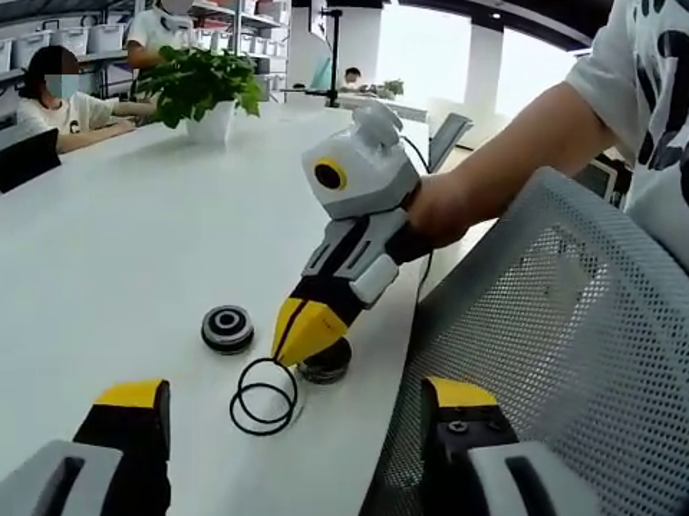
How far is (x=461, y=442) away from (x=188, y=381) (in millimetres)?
202

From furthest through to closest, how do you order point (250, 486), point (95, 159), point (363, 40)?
point (363, 40), point (95, 159), point (250, 486)

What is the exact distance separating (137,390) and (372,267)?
0.15 meters

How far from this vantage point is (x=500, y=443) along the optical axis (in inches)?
2.61

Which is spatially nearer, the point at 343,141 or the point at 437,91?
the point at 343,141

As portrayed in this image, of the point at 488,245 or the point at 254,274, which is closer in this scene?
the point at 488,245

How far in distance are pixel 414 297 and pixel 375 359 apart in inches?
3.90

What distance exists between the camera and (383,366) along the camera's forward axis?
24.2 cm

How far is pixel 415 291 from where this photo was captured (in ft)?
1.09

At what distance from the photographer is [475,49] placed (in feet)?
12.73

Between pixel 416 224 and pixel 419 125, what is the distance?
143.6 cm

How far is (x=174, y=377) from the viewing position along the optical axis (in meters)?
0.20

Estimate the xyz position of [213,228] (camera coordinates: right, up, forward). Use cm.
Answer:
(-17.9, 4.0, 38.7)

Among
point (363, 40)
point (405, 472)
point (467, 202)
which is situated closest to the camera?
point (405, 472)

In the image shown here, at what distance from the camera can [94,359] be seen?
185mm

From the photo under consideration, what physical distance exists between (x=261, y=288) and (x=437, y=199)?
0.19 metres

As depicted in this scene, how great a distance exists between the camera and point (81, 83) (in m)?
1.55

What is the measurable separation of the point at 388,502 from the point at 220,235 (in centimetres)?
35.2

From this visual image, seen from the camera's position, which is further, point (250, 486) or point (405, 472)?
point (405, 472)

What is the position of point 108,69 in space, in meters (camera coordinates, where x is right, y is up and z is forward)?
(-2.054, 1.697, 1.701)

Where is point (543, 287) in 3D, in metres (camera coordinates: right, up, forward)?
(0.150, -0.023, 0.192)

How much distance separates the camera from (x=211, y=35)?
242.1 cm

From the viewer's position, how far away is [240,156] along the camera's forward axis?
0.68m
